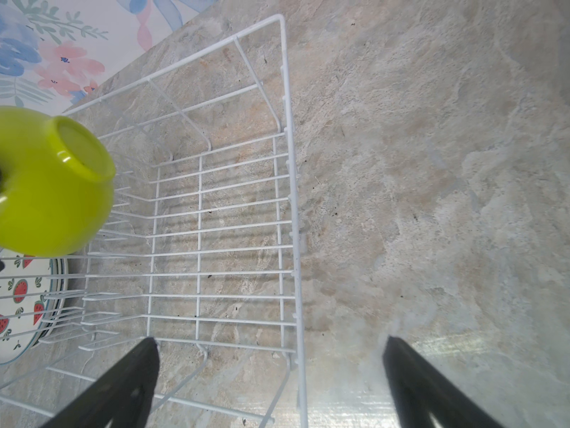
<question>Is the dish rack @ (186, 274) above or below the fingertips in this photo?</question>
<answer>above</answer>
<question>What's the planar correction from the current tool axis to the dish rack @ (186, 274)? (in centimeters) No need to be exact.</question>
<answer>left 12 cm, down 13 cm</answer>
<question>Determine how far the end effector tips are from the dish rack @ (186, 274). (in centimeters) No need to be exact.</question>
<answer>27 cm</answer>
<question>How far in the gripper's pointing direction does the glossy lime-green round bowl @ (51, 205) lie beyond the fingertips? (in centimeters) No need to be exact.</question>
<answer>8 cm</answer>
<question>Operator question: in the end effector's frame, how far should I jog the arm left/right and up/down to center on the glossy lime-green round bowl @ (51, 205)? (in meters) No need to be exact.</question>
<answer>left 0.14 m, up 0.02 m</answer>
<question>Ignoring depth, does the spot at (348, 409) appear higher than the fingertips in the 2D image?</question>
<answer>no</answer>
